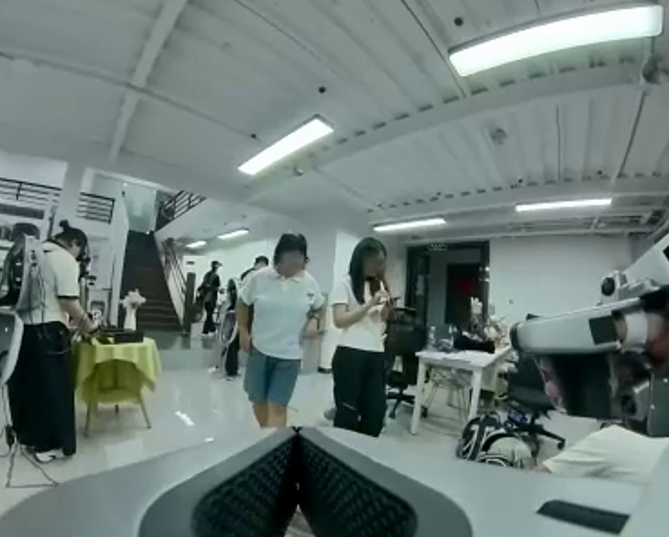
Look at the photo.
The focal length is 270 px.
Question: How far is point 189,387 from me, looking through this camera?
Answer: approximately 2.72 metres

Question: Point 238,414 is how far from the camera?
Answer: approximately 2.26 metres

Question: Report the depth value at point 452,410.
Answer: approximately 2.81 metres

